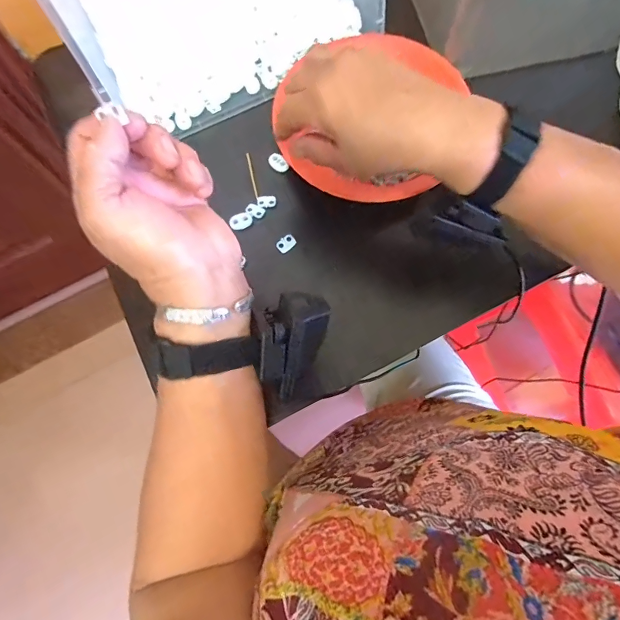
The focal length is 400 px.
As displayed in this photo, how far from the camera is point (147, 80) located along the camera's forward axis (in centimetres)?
41.7

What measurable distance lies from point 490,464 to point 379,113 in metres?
0.234

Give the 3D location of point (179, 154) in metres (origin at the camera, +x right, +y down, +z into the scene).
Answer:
(-0.077, -0.092, 0.234)

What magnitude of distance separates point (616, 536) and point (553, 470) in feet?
0.136

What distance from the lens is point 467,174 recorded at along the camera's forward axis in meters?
0.269

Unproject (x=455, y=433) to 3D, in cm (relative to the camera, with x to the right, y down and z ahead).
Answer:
(10.7, 9.1, 29.2)

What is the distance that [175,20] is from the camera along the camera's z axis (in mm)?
431

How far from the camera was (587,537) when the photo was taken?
0.186m

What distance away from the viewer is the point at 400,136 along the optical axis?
0.885 ft

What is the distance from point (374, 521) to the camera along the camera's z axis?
0.737 ft

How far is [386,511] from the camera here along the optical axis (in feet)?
0.758

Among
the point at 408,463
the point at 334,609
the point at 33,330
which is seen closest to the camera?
the point at 334,609

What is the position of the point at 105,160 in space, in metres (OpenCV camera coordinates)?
(-0.104, -0.076, 0.202)

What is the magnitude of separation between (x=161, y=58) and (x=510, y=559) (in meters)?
0.517

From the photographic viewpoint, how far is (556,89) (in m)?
0.541

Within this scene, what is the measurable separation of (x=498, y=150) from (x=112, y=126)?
230mm

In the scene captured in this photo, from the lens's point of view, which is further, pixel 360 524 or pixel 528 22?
pixel 528 22

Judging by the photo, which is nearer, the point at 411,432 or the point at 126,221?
the point at 126,221

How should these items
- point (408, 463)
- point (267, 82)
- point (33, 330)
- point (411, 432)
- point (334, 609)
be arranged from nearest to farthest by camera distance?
1. point (334, 609)
2. point (408, 463)
3. point (411, 432)
4. point (267, 82)
5. point (33, 330)

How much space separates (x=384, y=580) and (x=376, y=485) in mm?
72

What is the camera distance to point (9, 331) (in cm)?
137.9

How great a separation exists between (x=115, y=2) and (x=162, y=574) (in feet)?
1.679

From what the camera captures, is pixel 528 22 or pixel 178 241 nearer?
pixel 178 241
